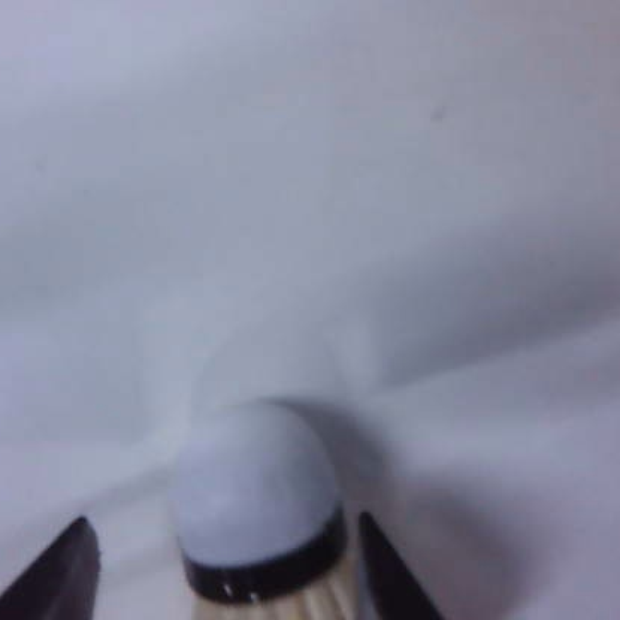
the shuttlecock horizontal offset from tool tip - 0.3 cm right
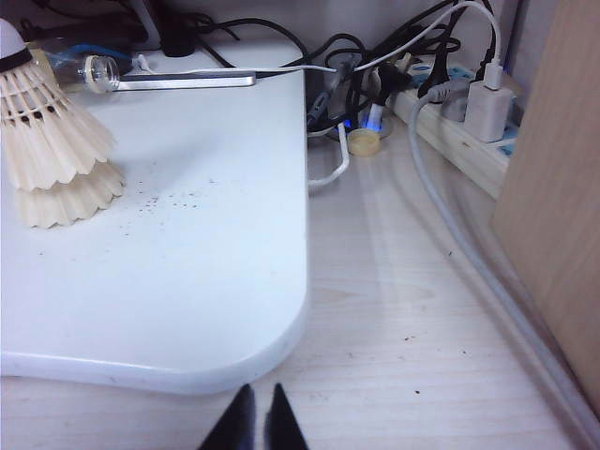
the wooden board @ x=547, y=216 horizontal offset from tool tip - 14.2 cm right
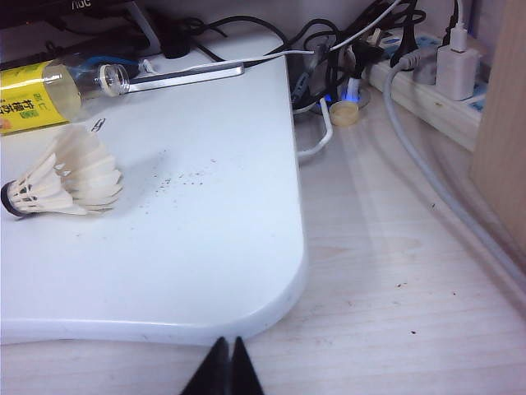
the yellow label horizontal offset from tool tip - 23.8 cm left
